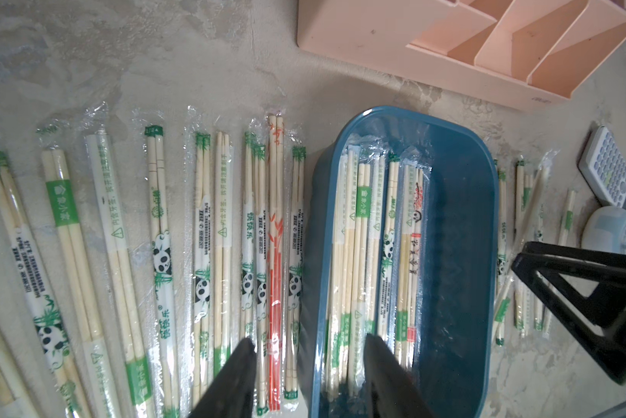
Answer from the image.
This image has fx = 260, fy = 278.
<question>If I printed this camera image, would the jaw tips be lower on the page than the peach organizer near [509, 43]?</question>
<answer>Yes</answer>
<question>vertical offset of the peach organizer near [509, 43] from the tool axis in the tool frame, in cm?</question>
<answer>10.9cm up</answer>
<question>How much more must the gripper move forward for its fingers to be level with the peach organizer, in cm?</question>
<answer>Approximately 25.6cm</answer>
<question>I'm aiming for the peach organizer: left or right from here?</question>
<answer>Right</answer>
